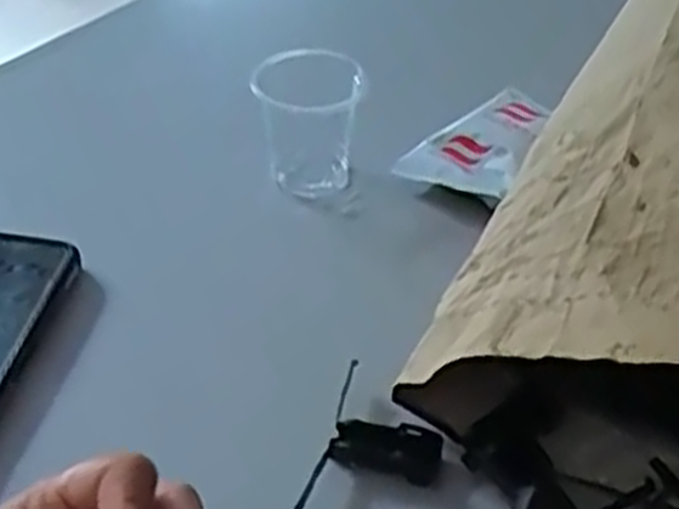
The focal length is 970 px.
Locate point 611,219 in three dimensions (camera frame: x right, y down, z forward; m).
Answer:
(0.117, -0.015, 0.417)

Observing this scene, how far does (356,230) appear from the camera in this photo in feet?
1.785

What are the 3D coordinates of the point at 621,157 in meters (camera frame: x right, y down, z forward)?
(0.131, -0.045, 0.452)

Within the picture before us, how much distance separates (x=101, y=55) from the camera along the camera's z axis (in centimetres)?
74.2

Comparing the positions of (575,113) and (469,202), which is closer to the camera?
(575,113)

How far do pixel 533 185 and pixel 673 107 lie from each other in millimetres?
77

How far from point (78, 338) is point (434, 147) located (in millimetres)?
237

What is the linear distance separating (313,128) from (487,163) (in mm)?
107

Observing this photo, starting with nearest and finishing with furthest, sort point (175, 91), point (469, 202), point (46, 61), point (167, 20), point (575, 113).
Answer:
point (575, 113), point (469, 202), point (46, 61), point (167, 20), point (175, 91)

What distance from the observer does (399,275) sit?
545 mm

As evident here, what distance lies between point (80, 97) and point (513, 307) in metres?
0.485

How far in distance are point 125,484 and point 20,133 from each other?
503 mm

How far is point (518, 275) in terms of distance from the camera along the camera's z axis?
414 millimetres

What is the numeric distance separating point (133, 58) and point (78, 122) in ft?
0.233

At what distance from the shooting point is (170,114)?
886 mm

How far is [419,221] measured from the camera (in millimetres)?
555

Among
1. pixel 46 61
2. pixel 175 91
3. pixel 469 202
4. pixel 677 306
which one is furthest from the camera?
pixel 175 91

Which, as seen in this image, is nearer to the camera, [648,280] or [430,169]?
[648,280]

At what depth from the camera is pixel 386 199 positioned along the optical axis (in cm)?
55.6

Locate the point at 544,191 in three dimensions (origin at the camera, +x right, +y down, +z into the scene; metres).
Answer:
(0.094, -0.029, 0.447)

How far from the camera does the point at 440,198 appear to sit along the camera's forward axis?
1.835ft

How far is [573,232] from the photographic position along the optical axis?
0.416 metres

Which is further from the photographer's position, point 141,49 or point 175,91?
point 175,91
